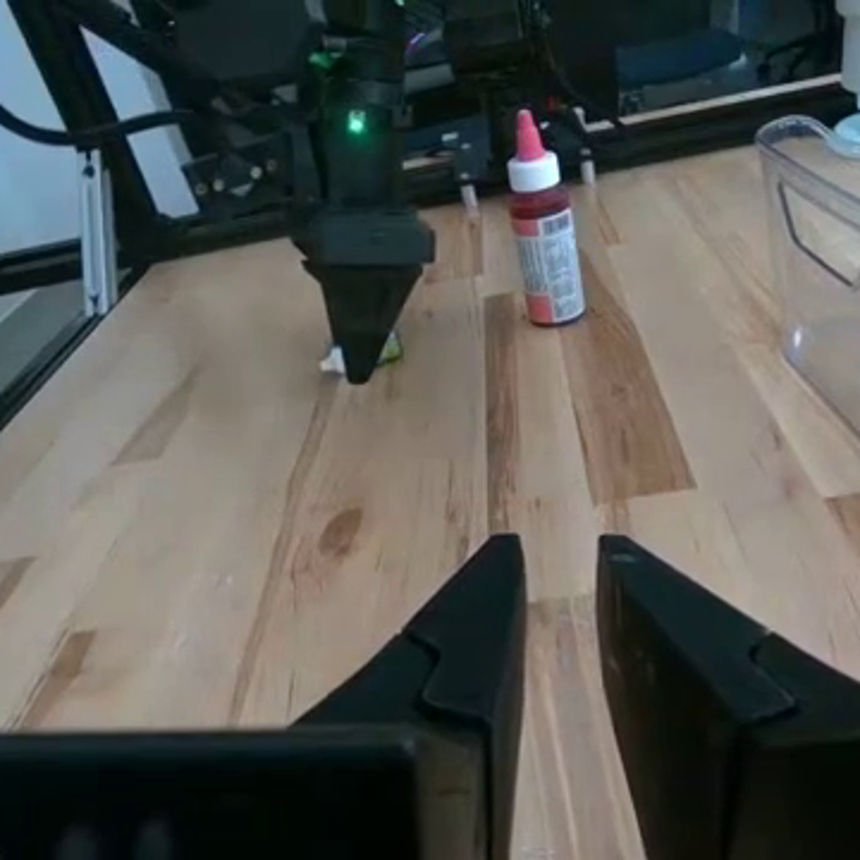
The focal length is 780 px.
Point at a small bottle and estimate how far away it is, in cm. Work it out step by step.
Position in the image: (541, 199)
Edge pixels: (524, 110), (559, 324)
Span in pixels = sqrt((559 - 524)^2 + (324 - 110)^2) = 217 px
Physical span: about 12.1 cm
Distance = focal length * physical span / span in pixels = 780 * 12.1 / 217 = 43.5 cm
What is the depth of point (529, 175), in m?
0.421
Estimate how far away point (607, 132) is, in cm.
71.1
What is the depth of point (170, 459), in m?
0.425
